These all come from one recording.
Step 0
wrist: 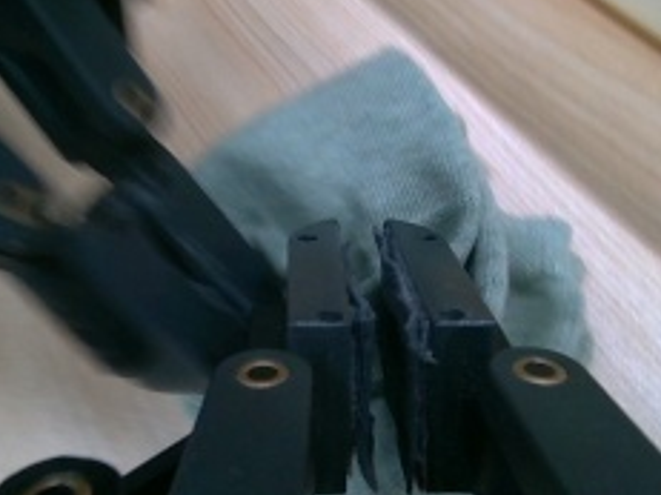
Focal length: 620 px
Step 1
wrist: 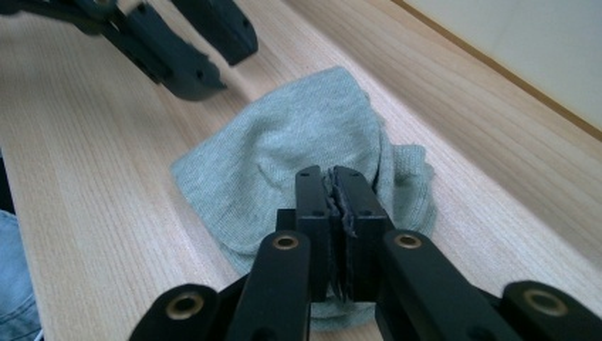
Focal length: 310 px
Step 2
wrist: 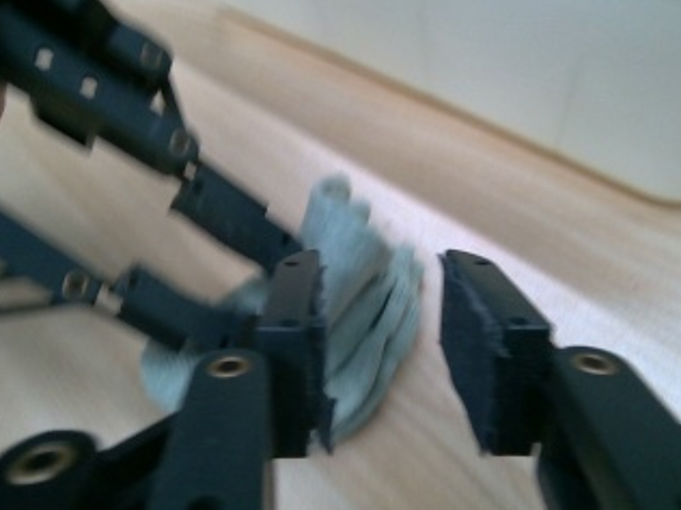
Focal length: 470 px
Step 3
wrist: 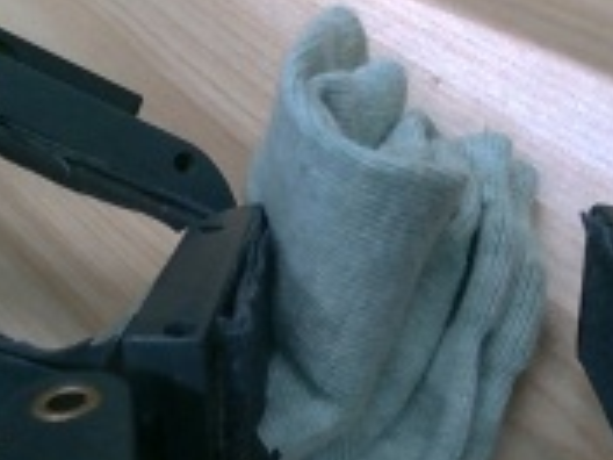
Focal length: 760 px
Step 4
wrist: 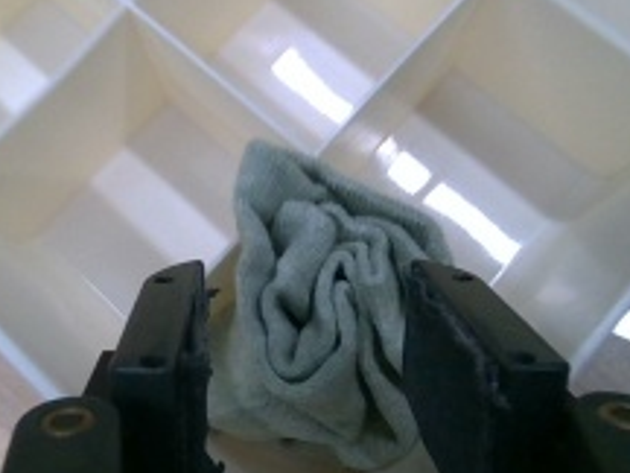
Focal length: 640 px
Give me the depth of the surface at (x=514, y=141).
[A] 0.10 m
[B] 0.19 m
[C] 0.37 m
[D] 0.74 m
[B]
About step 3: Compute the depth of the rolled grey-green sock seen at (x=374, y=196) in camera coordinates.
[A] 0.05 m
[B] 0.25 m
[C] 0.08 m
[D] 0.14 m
[C]
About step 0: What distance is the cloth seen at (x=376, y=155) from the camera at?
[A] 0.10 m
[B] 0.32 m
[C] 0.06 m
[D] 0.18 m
[A]
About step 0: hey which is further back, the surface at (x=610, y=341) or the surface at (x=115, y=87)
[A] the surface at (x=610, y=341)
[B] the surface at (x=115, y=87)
[A]
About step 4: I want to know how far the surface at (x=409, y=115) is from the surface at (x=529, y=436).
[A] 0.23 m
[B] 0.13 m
[B]
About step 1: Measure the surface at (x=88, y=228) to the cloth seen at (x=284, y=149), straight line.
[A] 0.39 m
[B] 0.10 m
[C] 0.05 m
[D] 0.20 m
[B]
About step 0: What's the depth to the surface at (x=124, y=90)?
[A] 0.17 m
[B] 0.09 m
[B]
